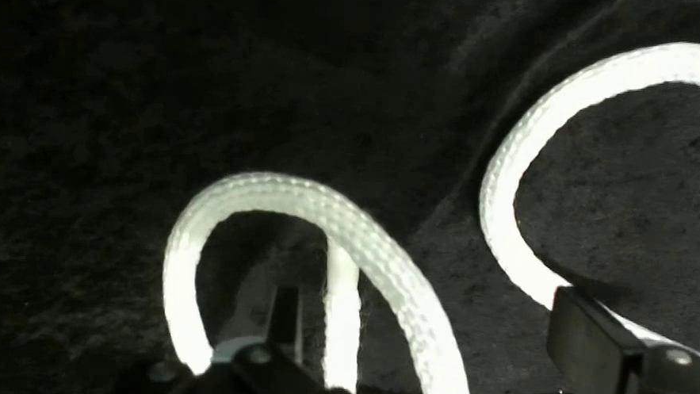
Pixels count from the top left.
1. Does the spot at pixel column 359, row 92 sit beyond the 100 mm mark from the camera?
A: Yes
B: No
A
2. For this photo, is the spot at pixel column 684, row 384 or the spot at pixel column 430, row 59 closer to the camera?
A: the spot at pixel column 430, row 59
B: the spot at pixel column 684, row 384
B
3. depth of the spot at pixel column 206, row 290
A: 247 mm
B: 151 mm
A
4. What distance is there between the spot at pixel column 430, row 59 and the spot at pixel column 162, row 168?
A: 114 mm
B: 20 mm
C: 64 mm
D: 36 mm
A
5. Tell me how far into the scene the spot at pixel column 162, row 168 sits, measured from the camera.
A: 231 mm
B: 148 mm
A
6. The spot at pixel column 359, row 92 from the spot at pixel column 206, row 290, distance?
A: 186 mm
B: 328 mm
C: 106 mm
C
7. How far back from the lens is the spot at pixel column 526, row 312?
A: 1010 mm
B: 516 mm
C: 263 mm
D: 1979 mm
C
